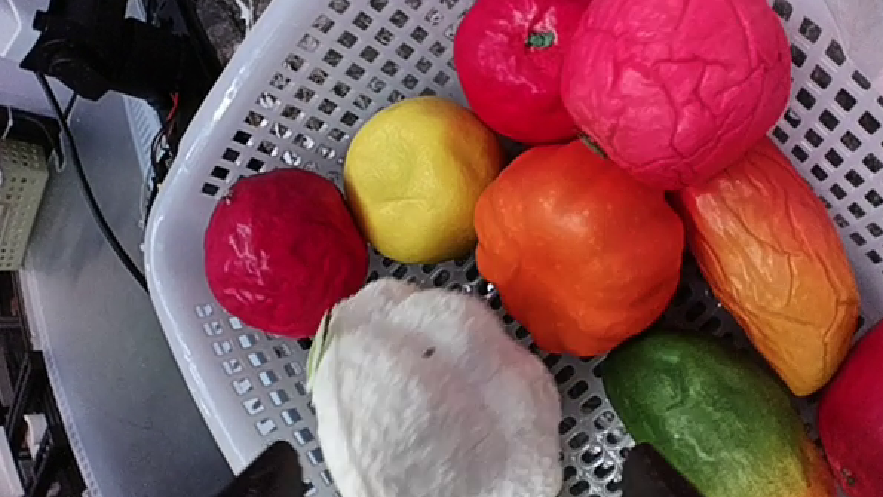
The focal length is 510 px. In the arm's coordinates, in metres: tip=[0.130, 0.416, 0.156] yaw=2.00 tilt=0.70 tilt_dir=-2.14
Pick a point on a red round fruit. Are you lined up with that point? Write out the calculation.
Red round fruit: pixel (285, 247)
Going straight down, the gripper lands at: (539, 410)
Error right in the image: about -0.096 m
Error up in the image: about 0.052 m
Image right, in the arm's axes = (cos(yaw), sin(yaw)) = (cos(2.00), sin(2.00)) = (-0.416, 0.909)
Image up, in the arm's axes = (-sin(yaw), cos(yaw)) = (-0.909, -0.416)
Move = error right * image right + error up * image up = -0.096 * (-0.416, 0.909) + 0.052 * (-0.909, -0.416) = (-0.007, -0.109) m
Target = tip + move = (0.130, 0.416) + (-0.007, -0.109) = (0.123, 0.307) m
Distance to move = sqrt((-0.007)^2 + (-0.109)^2) = 0.109 m
Lined up (within 0.02 m)? 0.109 >= 0.02, so no
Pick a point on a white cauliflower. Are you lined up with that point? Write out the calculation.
White cauliflower: pixel (440, 413)
Going straight down, the gripper lands at: (539, 410)
Error right in the image: about -0.020 m
Error up in the image: about 0.004 m
Image right, in the arm's axes = (cos(yaw), sin(yaw)) = (cos(2.00), sin(2.00)) = (-0.416, 0.909)
Image up, in the arm's axes = (-sin(yaw), cos(yaw)) = (-0.909, -0.416)
Move = error right * image right + error up * image up = -0.020 * (-0.416, 0.909) + 0.004 * (-0.909, -0.416) = (0.005, -0.020) m
Target = tip + move = (0.130, 0.416) + (0.005, -0.020) = (0.135, 0.396) m
Distance to move = sqrt(0.005^2 + (-0.020)^2) = 0.021 m
Lined up (within 0.02 m)? 0.021 >= 0.02, so no
